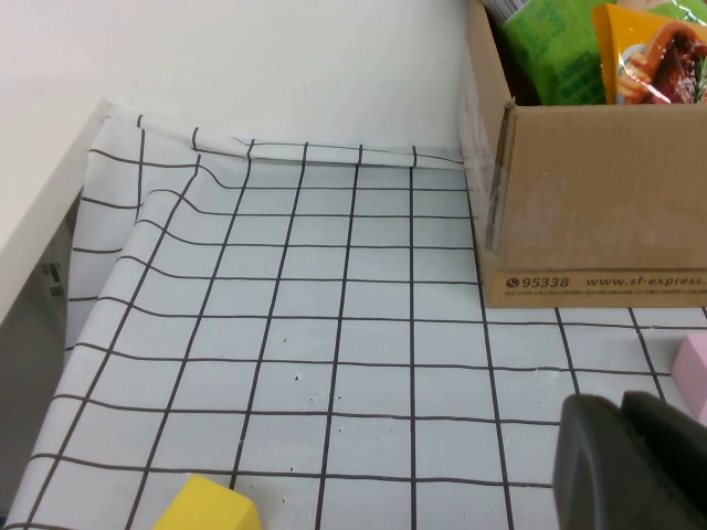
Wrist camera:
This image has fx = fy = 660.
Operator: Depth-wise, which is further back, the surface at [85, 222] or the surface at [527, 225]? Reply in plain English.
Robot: The surface at [85, 222] is deeper.
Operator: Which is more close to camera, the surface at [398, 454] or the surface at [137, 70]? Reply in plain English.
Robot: The surface at [398, 454] is nearer the lens.
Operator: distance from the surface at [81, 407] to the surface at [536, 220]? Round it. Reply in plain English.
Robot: Roughly 12 inches in a straight line.
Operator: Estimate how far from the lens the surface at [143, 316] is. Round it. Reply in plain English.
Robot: That's 19 inches.
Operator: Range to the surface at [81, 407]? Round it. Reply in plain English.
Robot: About 16 inches from the camera.
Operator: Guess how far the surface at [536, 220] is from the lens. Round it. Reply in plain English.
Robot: It's roughly 16 inches from the lens.
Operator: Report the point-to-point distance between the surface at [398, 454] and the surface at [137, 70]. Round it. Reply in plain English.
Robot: The distance is about 17 inches.
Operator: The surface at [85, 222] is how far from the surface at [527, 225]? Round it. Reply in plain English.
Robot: Estimated: 14 inches.
